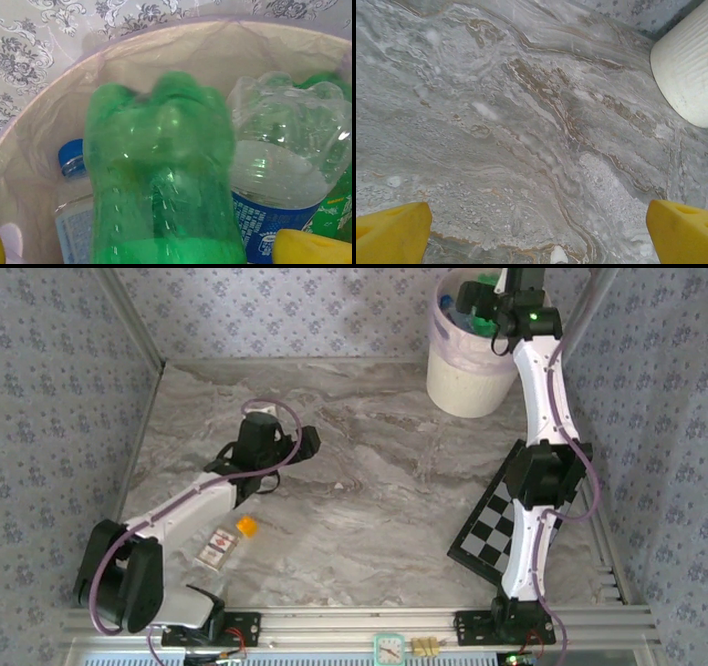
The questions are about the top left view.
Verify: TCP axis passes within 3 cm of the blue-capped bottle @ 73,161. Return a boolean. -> false
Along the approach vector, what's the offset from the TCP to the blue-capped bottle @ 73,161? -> 12.1 cm
